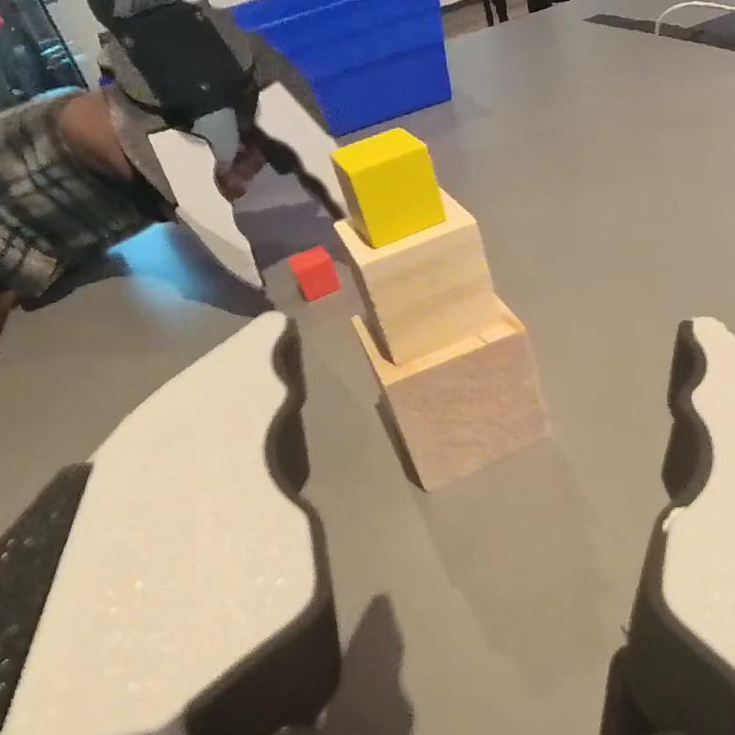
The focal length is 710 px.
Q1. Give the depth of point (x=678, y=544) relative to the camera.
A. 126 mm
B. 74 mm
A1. B.

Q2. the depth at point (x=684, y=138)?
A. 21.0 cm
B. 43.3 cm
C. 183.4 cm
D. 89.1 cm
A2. B.

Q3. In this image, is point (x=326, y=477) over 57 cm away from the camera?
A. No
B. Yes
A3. A.

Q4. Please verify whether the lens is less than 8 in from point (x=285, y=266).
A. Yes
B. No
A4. B.

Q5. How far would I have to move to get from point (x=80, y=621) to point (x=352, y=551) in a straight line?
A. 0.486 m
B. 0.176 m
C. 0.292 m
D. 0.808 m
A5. B.

